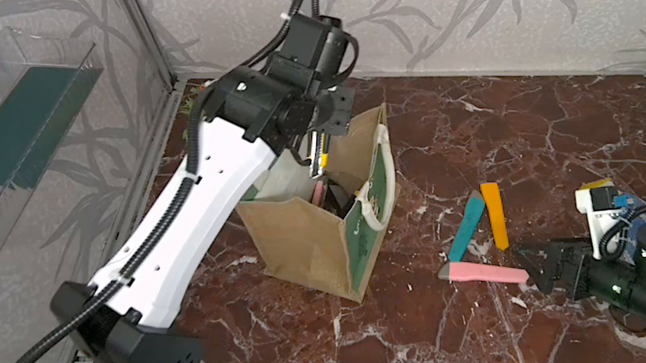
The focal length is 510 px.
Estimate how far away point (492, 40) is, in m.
1.212
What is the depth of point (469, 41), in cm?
120.9
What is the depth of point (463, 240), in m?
0.958
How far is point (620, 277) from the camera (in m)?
0.628
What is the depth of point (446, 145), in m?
1.109
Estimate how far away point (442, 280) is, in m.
0.906
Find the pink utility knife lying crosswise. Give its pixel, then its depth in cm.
(451, 269), 90.7 cm
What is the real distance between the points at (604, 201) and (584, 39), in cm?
65.2
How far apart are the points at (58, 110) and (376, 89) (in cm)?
67.4
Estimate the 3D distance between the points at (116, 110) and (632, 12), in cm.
113.6
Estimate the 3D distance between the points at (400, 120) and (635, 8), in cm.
57.7
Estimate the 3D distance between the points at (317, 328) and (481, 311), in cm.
27.8
